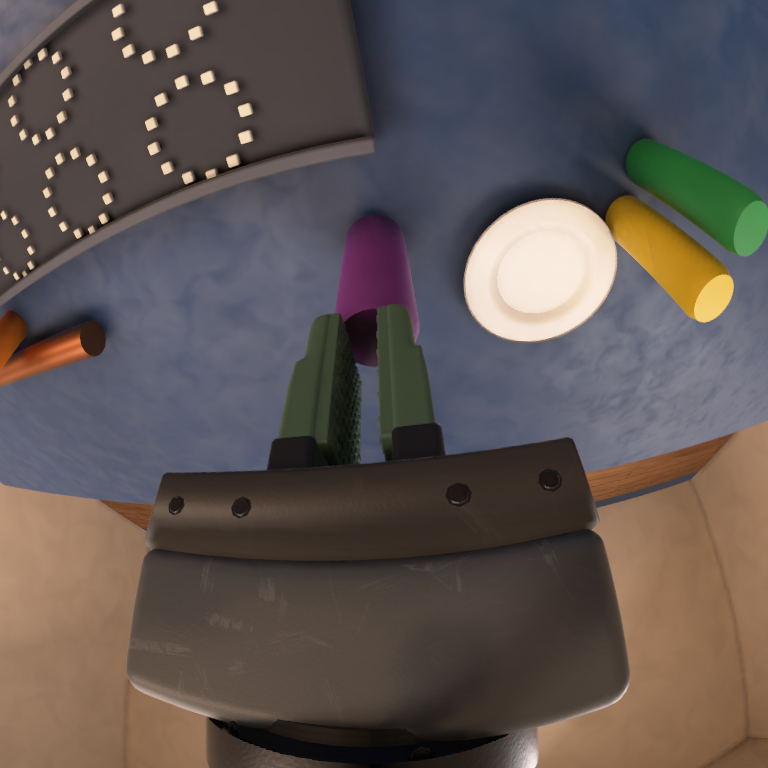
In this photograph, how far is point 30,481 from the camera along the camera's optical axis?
1.661 ft

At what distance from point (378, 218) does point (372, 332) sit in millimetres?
84

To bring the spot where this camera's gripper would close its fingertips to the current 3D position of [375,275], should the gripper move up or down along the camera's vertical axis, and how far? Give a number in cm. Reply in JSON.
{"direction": "up", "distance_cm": 3.0}

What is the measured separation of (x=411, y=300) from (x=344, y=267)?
40 mm

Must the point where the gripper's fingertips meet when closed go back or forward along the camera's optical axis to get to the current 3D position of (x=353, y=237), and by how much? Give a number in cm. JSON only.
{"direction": "forward", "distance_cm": 3.8}

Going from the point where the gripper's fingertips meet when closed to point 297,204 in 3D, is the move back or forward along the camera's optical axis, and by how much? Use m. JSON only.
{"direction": "forward", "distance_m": 0.046}

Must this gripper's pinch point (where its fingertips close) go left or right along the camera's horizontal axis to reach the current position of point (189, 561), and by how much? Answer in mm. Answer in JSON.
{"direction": "left", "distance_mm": 33}

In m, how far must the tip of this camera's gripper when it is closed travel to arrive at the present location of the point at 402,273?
0.039

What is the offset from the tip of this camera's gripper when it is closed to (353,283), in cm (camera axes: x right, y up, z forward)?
(-0.6, 2.7, 0.4)

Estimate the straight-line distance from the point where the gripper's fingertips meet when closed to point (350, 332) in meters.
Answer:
0.009

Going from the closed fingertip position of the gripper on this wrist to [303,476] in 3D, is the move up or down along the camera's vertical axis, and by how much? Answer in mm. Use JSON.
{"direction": "down", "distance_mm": 31}

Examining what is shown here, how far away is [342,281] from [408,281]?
0.028 m

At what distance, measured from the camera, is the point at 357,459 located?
0.116 m

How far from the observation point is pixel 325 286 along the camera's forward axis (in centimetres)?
21.9

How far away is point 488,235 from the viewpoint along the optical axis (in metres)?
0.184

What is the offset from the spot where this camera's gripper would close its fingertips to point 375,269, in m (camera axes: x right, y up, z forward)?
(0.002, 0.033, 0.007)

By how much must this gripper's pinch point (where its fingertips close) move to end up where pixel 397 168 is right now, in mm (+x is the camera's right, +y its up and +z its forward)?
(13, 102, 33)

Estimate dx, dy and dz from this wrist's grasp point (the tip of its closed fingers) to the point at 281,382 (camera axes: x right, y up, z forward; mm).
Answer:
(-79, -12, 154)

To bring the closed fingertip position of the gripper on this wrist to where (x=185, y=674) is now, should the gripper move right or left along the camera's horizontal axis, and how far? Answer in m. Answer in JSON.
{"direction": "left", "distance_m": 0.030}

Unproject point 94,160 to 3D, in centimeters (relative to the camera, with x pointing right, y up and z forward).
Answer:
(-15.3, 11.8, 11.5)
